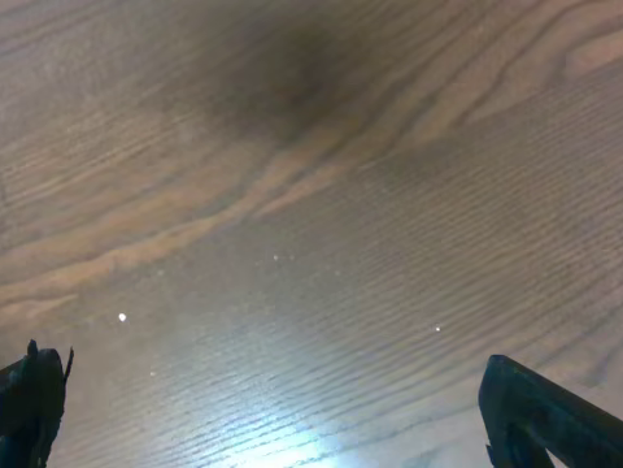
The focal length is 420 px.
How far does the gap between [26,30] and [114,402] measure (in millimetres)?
286

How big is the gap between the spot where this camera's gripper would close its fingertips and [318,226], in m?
0.194

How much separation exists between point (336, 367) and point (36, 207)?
0.795 feet

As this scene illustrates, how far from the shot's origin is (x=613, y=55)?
11.34 inches

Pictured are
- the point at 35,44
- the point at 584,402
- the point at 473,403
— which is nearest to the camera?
the point at 584,402

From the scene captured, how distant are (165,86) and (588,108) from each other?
28.4cm

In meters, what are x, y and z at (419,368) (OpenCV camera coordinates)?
(0.068, 0.086, 0.276)

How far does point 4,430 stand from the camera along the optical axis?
0.071 m

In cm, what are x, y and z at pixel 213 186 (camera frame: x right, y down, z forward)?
(-6.9, -3.3, 28.8)

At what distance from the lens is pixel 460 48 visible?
0.955ft

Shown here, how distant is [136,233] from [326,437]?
18.7 centimetres

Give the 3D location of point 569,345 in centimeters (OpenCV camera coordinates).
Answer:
(15.8, 6.9, 27.5)

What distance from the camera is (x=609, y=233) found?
0.917ft

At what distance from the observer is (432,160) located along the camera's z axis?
0.286 metres

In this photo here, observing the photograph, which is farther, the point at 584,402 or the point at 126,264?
the point at 126,264

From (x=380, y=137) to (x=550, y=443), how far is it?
0.769ft

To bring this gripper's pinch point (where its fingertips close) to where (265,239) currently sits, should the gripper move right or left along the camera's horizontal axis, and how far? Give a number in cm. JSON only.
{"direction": "left", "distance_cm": 2.2}

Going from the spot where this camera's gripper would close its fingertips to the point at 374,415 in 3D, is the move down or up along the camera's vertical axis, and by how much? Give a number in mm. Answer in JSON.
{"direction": "down", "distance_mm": 81}

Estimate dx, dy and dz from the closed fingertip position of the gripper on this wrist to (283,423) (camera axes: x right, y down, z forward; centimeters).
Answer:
(-0.9, 8.9, 18.0)

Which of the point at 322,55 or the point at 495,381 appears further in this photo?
the point at 322,55

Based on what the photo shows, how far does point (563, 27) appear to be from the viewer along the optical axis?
11.43 inches

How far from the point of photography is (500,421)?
9.2 cm

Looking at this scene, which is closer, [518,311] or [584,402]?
[584,402]

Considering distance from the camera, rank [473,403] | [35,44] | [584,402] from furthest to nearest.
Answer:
1. [35,44]
2. [473,403]
3. [584,402]

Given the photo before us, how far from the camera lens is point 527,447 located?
0.087 metres

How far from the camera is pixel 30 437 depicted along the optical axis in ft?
0.260
